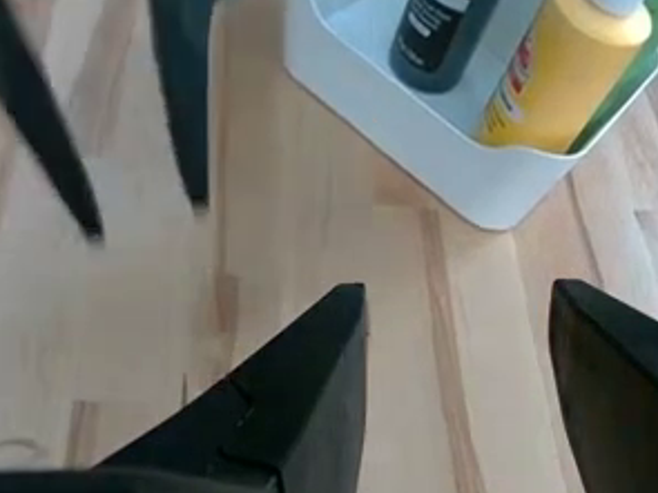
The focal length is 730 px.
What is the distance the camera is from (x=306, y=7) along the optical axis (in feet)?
1.263

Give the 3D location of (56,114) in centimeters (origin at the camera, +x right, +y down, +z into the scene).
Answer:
(-6.2, -3.0, 17.2)

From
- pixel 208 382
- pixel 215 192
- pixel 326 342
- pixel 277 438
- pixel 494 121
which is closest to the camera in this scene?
pixel 277 438

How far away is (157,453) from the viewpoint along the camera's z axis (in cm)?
6.3

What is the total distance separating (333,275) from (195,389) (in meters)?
0.088

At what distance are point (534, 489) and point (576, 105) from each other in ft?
0.587

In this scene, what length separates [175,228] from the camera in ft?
1.216

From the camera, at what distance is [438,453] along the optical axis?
0.337 metres

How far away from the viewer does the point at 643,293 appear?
40.8 cm

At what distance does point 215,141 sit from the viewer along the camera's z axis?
0.404 metres

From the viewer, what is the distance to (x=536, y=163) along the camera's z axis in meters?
0.349

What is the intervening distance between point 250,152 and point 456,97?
13.8cm

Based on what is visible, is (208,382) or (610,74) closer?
(610,74)

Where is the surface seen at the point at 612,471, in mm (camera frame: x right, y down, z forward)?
(36, 28, 90)

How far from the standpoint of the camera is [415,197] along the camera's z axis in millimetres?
411

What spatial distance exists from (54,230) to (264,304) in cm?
10.4

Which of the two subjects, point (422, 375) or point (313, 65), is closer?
point (422, 375)

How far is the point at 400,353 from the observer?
14.15 inches

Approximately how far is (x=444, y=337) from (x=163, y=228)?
0.150 m

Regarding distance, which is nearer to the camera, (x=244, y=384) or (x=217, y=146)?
(x=244, y=384)

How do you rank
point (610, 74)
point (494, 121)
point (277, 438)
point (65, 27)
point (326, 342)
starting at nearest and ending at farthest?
point (277, 438)
point (326, 342)
point (610, 74)
point (494, 121)
point (65, 27)

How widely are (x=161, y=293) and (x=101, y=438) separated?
0.229ft

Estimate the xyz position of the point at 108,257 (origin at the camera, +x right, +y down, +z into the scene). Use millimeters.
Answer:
(-103, 5, 356)
